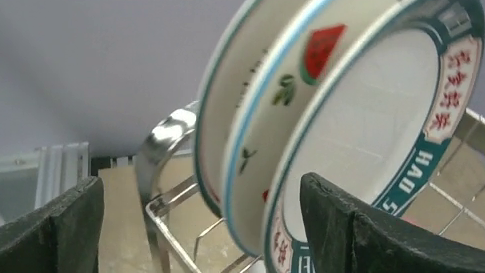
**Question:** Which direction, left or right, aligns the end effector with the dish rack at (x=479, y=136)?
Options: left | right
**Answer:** right

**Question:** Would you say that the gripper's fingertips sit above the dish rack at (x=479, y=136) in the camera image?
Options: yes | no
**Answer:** no

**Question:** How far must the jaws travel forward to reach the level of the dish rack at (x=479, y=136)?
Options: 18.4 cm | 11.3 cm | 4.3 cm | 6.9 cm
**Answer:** 11.3 cm

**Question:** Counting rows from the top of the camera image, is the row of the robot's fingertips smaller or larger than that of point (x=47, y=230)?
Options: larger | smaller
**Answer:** smaller

